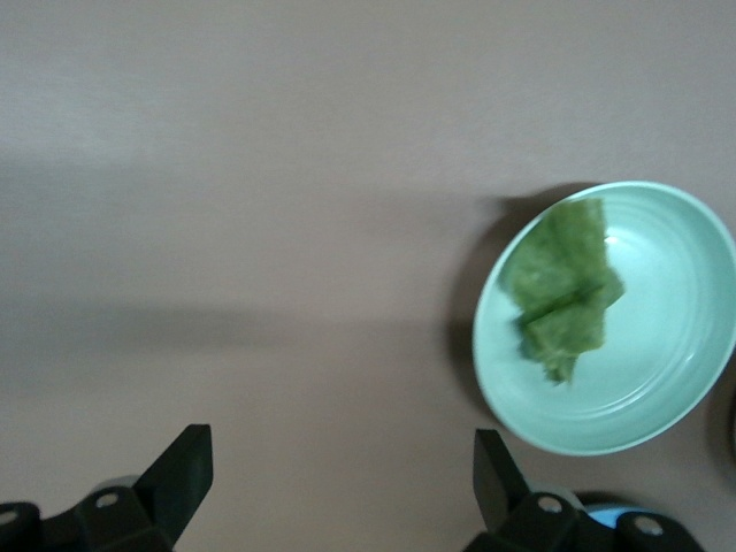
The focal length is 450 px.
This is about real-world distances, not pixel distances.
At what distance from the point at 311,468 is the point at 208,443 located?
19.5 centimetres

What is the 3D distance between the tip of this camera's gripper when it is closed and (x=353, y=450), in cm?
17.3

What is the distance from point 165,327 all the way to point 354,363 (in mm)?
128

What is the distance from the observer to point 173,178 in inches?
10.61

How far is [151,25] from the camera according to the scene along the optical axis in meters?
0.250

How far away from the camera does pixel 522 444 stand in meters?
0.343

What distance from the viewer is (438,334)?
314mm

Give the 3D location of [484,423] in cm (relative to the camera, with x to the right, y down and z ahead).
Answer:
(8.5, 10.8, 33.5)

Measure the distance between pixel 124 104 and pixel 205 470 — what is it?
0.717 ft

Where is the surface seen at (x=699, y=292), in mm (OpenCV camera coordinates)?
(236, 8, 318)

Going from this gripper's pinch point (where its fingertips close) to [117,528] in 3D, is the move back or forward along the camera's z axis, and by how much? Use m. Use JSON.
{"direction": "back", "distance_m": 0.072}

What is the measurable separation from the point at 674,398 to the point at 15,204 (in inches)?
18.17

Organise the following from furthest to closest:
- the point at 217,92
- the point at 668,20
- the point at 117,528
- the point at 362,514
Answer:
the point at 362,514
the point at 668,20
the point at 217,92
the point at 117,528

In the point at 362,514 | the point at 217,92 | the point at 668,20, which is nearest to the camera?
the point at 217,92

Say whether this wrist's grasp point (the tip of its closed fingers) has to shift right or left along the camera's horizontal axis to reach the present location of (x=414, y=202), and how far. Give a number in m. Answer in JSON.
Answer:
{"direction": "right", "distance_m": 0.038}

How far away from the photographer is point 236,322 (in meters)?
0.294

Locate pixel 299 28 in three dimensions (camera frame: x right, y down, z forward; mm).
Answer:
(-42, -148, 259)

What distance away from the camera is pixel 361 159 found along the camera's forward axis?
280 millimetres

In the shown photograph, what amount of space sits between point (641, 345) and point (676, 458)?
0.376 feet

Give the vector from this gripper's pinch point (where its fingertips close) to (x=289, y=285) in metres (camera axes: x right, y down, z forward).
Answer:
(-0.044, -0.059, 0.129)

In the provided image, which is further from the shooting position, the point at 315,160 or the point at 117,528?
the point at 315,160

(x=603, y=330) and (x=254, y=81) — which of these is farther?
(x=603, y=330)

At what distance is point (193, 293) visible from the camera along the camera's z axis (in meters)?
0.286

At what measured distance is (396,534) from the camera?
34.7cm

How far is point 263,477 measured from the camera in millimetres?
323

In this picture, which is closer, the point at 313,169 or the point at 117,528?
the point at 117,528

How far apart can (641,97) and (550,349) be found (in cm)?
17.8
